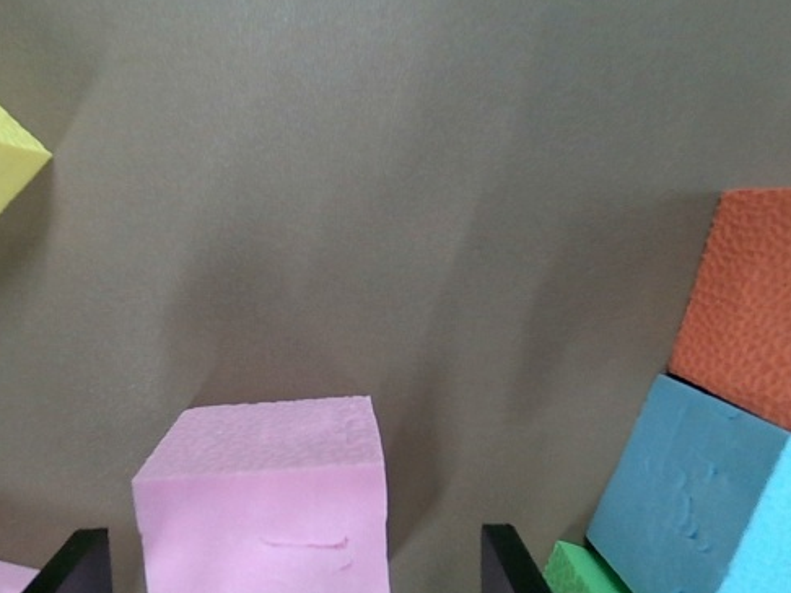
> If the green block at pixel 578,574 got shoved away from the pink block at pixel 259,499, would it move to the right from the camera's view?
yes
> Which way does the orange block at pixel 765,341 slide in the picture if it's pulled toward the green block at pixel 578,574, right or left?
left
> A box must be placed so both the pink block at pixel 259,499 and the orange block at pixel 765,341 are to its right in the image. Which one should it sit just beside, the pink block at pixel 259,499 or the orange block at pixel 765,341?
the pink block
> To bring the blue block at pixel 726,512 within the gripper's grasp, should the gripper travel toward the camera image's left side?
no
